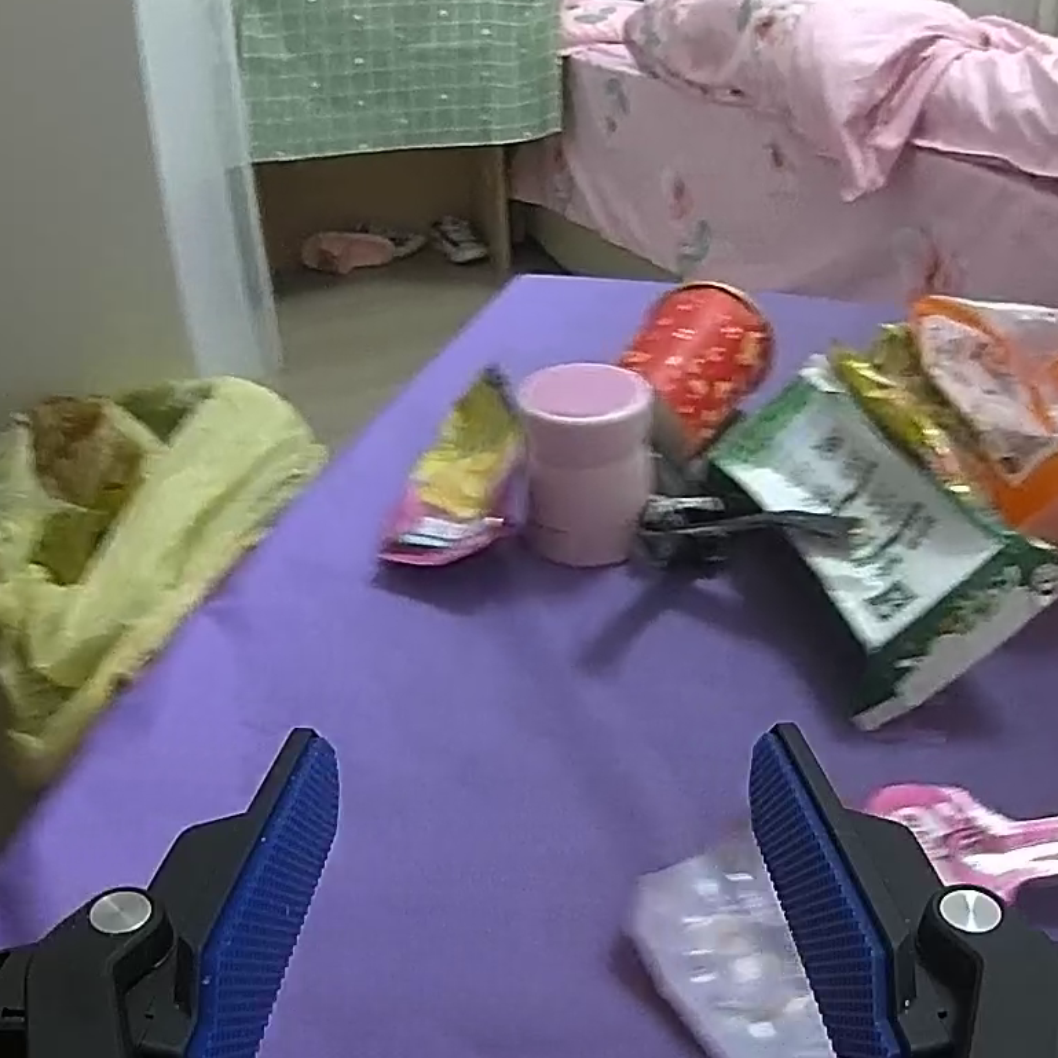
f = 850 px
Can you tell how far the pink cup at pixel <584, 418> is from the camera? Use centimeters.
~30.7 centimeters.

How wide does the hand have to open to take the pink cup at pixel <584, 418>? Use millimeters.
~48 millimeters.

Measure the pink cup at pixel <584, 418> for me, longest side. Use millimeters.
~81 millimeters.

